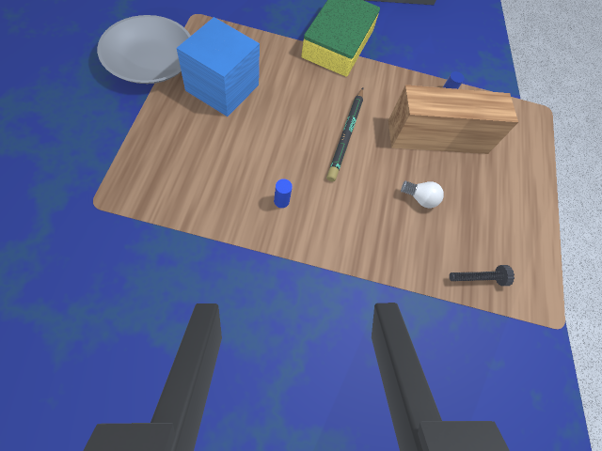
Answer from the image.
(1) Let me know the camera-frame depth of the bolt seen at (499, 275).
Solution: 35.0 cm
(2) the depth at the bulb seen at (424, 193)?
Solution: 36.8 cm
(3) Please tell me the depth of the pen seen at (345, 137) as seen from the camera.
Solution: 39.8 cm
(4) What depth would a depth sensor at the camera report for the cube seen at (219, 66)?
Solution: 35.9 cm
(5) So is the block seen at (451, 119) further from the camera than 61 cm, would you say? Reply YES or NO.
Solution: NO
